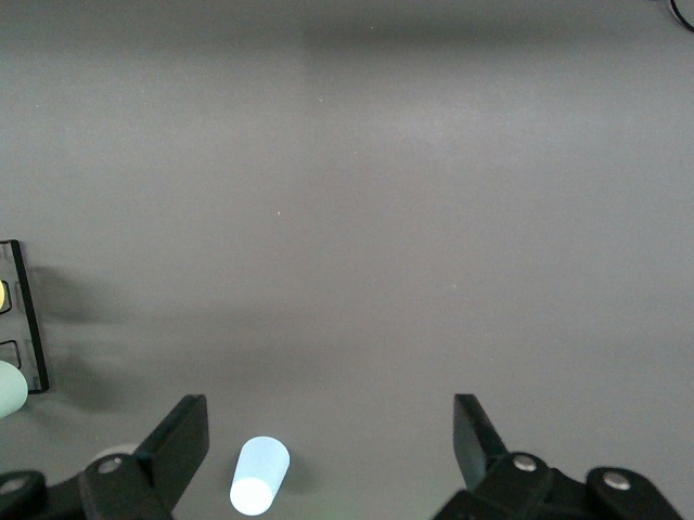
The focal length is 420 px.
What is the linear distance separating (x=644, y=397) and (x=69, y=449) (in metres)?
0.868

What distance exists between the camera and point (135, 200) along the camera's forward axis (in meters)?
0.569

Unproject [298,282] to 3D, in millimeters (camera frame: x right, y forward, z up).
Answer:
(-71, 586, -29)

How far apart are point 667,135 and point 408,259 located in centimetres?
37.5

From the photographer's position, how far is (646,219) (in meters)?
0.565

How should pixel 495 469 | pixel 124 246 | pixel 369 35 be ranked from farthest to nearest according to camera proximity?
pixel 124 246 → pixel 369 35 → pixel 495 469

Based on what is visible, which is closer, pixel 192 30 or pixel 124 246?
pixel 192 30

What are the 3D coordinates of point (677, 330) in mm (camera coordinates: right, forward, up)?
(467, 593, -99)

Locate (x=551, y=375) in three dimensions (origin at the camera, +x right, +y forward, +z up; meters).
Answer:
(0.294, 0.607, -0.166)

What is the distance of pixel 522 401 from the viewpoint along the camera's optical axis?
615mm

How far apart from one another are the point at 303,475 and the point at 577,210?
555 millimetres

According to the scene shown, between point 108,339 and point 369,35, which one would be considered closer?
point 369,35

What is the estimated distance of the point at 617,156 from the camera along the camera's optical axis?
550 millimetres

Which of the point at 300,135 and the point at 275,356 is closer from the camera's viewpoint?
the point at 300,135

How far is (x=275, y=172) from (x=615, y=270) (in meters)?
0.485

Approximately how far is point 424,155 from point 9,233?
0.583m

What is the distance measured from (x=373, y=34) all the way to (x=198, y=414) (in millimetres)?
519

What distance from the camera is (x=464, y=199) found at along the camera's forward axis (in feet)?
1.846

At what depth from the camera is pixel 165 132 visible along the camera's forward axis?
0.552 metres

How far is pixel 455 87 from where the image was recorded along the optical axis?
0.537 meters

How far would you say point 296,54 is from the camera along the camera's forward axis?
532 mm

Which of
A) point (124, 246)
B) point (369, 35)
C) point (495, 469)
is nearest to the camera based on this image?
point (495, 469)

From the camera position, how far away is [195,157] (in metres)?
0.557
